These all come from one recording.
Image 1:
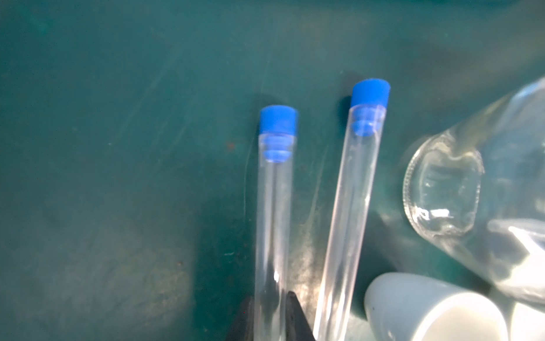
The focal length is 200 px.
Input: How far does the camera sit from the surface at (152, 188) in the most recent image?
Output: roughly 9cm
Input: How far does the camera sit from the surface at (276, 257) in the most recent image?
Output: roughly 8cm
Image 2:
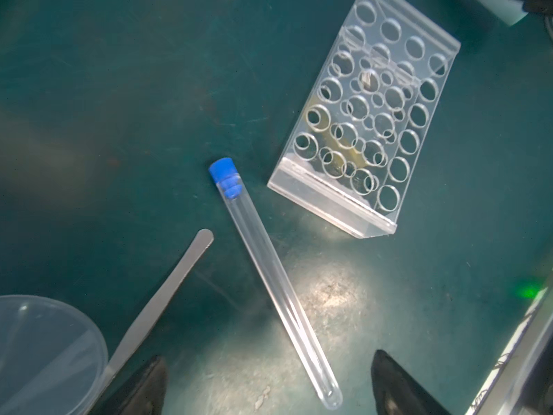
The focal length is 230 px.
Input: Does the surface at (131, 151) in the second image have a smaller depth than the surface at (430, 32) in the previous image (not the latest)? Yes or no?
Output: no
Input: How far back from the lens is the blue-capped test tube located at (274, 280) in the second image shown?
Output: roughly 15cm
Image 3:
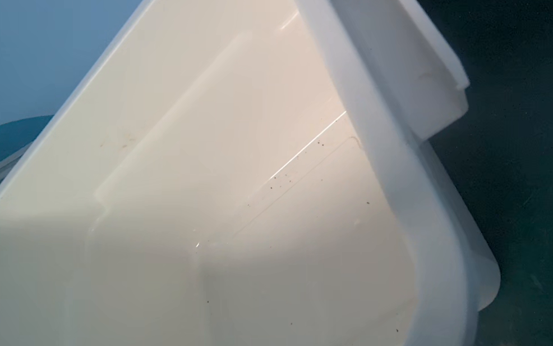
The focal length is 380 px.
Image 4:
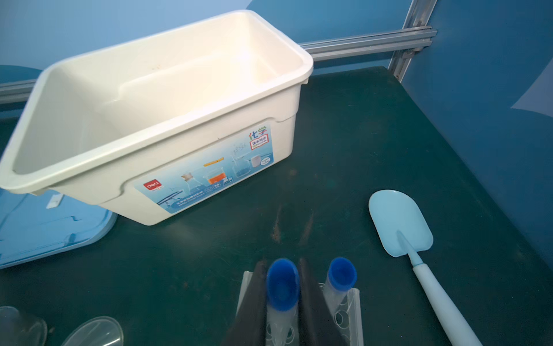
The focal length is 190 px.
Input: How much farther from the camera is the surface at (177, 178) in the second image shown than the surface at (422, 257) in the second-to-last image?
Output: 5cm
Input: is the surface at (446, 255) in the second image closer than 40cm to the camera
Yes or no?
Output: yes
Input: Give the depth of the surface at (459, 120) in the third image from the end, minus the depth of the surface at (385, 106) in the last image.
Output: -23cm
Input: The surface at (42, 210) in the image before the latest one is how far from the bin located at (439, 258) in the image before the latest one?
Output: roughly 34cm
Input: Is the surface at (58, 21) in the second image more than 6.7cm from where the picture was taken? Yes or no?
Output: yes
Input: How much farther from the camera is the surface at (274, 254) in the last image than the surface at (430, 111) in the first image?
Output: 17cm
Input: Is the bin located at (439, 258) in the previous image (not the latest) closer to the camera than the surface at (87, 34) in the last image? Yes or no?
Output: yes
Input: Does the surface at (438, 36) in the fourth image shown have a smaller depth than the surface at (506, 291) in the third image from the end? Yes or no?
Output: no
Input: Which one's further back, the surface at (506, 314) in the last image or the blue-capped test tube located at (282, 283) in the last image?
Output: the surface at (506, 314) in the last image
